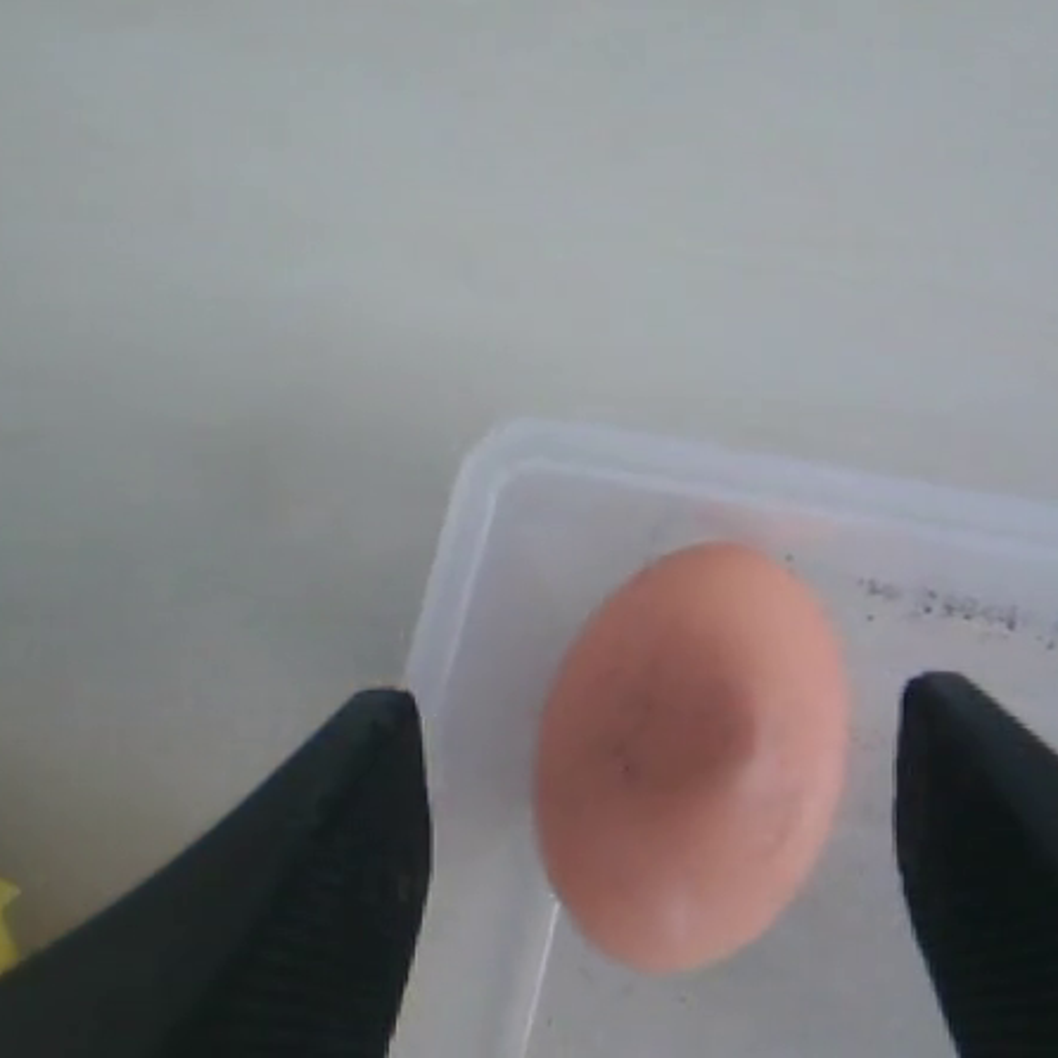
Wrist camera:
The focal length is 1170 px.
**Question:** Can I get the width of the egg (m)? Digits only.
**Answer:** 0.043

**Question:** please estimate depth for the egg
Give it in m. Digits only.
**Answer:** 0.148

